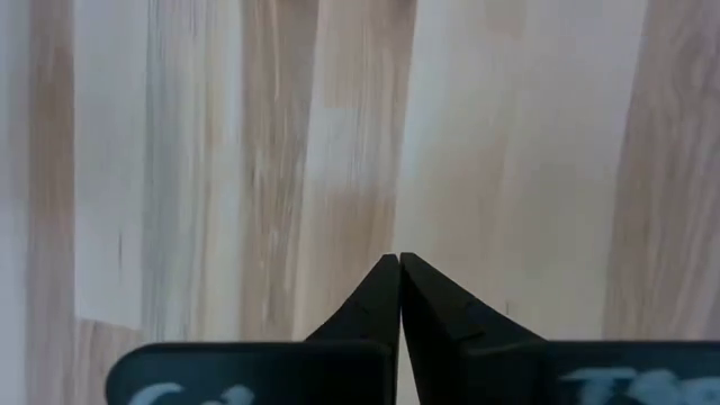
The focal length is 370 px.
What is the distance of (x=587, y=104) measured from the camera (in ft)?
0.47

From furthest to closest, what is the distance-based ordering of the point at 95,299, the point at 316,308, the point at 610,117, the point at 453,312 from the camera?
the point at 95,299 > the point at 316,308 > the point at 610,117 > the point at 453,312

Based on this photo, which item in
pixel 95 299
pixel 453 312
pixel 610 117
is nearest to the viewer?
pixel 453 312

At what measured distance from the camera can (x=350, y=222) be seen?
0.549 ft

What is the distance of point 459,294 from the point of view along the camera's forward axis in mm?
76

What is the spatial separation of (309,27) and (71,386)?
0.790 ft

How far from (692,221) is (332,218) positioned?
0.14 m

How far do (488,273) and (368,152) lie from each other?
0.245 ft

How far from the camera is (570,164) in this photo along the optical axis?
0.15m

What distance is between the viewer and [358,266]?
0.554 feet

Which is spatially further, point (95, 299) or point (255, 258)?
point (95, 299)

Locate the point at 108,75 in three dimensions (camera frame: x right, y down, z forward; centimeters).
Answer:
(-13.0, -6.7, 18.4)

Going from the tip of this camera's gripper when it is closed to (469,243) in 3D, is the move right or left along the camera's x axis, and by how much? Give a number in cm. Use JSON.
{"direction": "right", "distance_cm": 3.6}

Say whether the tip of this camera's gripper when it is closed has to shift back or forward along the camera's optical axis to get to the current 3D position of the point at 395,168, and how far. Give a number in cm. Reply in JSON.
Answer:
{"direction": "forward", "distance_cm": 5.1}

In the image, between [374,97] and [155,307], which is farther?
[155,307]

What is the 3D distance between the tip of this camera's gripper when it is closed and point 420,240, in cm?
5.5

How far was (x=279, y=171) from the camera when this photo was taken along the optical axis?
0.563 ft

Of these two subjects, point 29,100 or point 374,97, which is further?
point 29,100

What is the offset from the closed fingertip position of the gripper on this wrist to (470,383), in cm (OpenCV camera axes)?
(0.6, 0.7, -5.6)

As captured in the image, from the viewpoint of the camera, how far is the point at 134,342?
198 mm

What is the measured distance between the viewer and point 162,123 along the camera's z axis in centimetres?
18.1

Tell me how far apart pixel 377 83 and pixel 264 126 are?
0.184ft

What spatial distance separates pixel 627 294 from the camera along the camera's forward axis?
148mm

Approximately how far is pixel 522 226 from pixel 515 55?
70 mm

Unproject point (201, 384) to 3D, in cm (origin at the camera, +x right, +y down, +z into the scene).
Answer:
(-1.6, 1.8, 3.6)

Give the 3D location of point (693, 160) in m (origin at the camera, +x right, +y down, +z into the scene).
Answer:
(0.127, -0.018, 0.138)

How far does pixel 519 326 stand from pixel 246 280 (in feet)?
0.48
